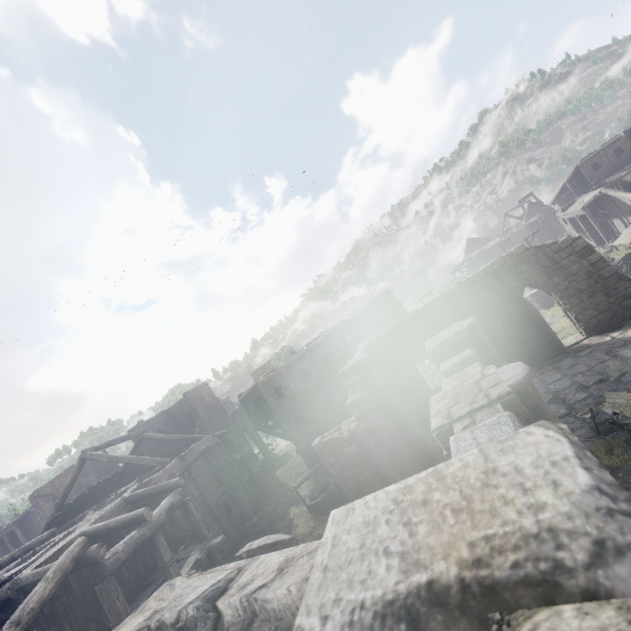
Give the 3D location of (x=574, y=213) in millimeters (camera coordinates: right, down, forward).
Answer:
(27788, -10956, 33875)

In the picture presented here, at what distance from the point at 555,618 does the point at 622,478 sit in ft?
40.3

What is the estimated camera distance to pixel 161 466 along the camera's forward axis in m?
18.2

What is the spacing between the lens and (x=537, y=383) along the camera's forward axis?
15609 mm

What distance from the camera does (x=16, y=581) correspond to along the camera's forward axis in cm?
884

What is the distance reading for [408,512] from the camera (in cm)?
70

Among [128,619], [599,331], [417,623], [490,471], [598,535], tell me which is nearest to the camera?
[598,535]

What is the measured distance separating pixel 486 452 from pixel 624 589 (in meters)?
0.35

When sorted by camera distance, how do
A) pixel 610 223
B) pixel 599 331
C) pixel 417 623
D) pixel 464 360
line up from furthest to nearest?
pixel 610 223, pixel 599 331, pixel 464 360, pixel 417 623

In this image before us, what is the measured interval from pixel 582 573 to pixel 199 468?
21914 mm

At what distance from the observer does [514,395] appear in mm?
4375

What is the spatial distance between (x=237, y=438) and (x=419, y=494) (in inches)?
1404

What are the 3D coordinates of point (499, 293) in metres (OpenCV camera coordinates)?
(10.18, -1.23, 17.47)

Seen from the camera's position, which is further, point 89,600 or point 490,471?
point 89,600

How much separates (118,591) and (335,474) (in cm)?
679

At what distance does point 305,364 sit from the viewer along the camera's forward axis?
24484 millimetres

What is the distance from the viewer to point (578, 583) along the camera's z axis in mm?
400

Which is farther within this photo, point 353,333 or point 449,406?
point 353,333

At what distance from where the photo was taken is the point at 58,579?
7.83 metres

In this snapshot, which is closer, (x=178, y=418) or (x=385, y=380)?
(x=385, y=380)

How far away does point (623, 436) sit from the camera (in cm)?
1005

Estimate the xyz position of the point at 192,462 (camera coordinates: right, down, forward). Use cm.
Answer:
(-727, 873, 1869)

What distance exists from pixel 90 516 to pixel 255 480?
1289 cm
